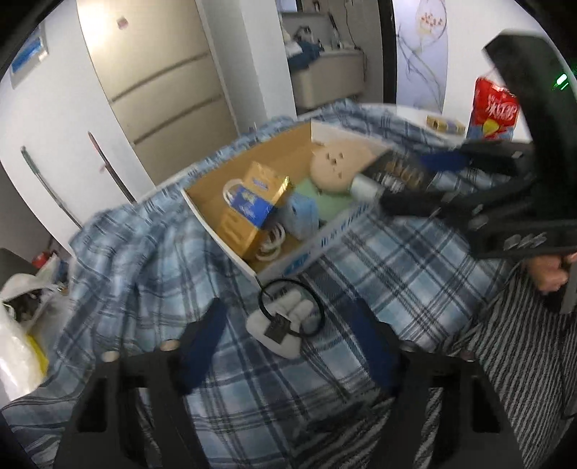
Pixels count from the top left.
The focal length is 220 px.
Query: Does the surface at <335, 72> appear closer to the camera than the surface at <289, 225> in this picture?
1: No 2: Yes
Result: 1
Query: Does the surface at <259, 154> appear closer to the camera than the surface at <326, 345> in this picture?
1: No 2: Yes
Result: 1
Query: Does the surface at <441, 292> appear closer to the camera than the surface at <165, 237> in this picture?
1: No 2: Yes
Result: 2
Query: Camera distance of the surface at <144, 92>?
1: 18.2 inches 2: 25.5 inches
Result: 2
